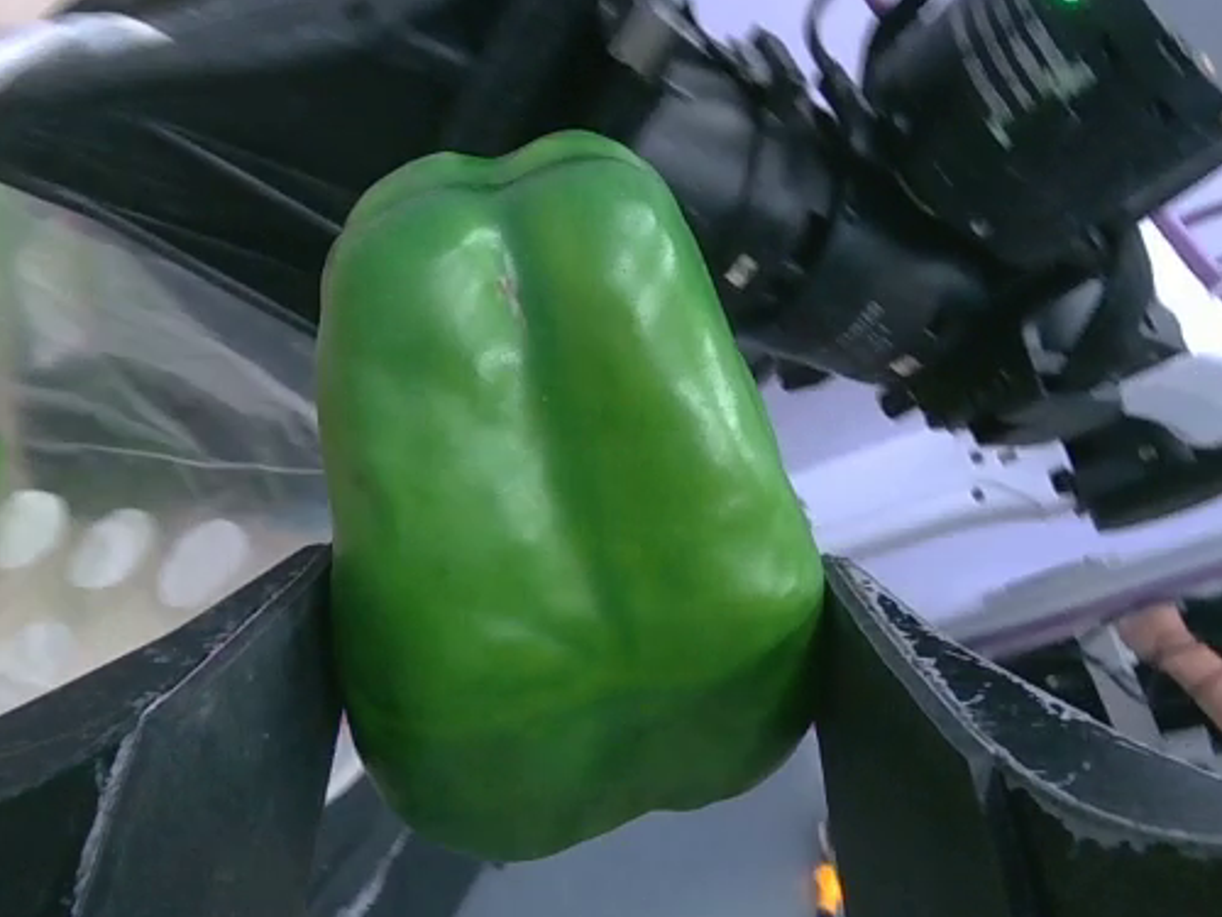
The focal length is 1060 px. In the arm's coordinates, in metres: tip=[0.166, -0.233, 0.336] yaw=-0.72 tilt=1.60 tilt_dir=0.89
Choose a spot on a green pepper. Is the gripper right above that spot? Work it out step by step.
Green pepper: pixel (573, 539)
Spot straight below the gripper: left of the image
Offset right in the image ≈ -0.019 m (measured parallel to the ground, though from here the point appears right of the landing spot)
Offset up in the image ≈ -0.012 m
Image right, in the arm's axes = (cos(yaw), sin(yaw)) = (cos(-0.72), sin(-0.72)) = (0.752, -0.659)
Image up, in the arm's axes = (-sin(yaw), cos(yaw)) = (0.659, 0.752)
Move = offset right × image right + offset up × image up = -0.019 × (0.752, -0.659) + (-0.012) × (0.659, 0.752) = (-0.022, 0.003) m
Goal = tip + move = (0.166, -0.233) + (-0.022, 0.003) = (0.144, -0.230) m
Length of the move = √((-0.022)² + 0.003²) = 0.022 m
Lined up (within 0.02 m)? 0.022 ≥ 0.02, so no
